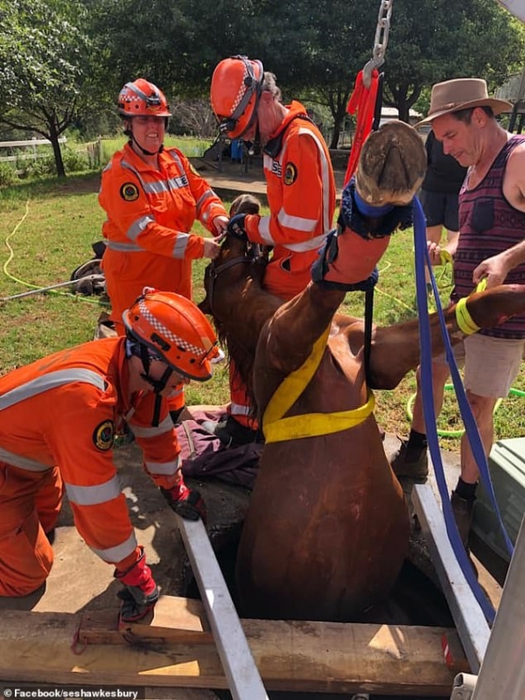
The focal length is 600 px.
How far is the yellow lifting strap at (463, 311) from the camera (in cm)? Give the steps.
Edge pixels: (479, 282), (470, 335)
Actual span ≈ 17.9 cm
Span in pixels = √((479 - 470)² + (335 - 282)²) = 54 px
Distance from the camera = focal length · actual span / span in pixels = 600 · 17.9 / 54 = 198.9 cm
